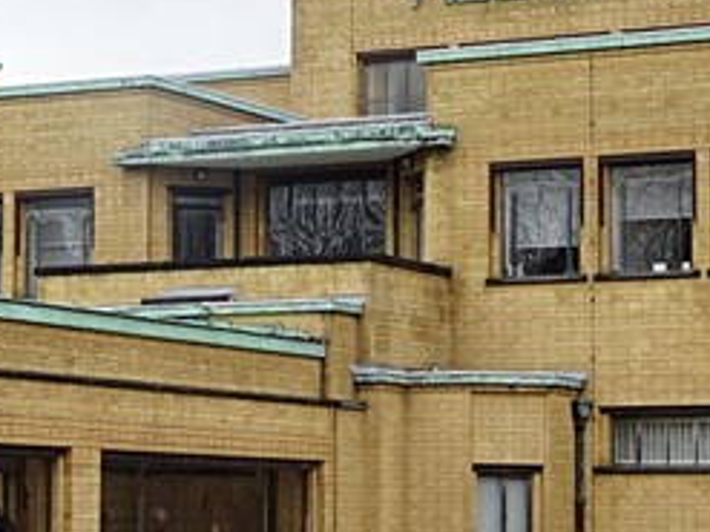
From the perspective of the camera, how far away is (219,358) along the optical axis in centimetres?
3294

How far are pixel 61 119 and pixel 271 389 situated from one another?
29.2ft

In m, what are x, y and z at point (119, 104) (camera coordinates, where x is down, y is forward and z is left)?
(-2.48, 40.78, 3.63)

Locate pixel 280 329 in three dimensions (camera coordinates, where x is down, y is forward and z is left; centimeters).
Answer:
(84, 3508, 99)

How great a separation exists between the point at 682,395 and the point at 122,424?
8.71 meters

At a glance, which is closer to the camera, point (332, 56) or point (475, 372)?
point (475, 372)

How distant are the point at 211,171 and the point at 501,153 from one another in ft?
18.0

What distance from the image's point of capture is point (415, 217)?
39.2 metres

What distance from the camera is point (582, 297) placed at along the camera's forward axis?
36.8m

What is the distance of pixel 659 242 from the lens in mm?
36555

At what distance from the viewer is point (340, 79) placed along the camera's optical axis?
45.6m

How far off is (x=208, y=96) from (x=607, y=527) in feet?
34.2

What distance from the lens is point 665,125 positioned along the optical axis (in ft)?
119

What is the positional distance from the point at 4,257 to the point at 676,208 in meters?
11.0

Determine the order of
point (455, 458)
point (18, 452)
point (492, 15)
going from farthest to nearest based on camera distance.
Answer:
1. point (492, 15)
2. point (455, 458)
3. point (18, 452)

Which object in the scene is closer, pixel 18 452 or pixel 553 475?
pixel 18 452

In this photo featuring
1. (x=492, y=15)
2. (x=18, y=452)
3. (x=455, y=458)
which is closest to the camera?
(x=18, y=452)

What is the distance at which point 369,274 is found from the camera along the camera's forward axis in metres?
35.7

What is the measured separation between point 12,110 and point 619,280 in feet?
34.7

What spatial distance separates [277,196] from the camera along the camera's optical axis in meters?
40.7

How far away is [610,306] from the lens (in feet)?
120

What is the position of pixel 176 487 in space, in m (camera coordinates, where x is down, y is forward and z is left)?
(2.70, 32.25, 2.17)
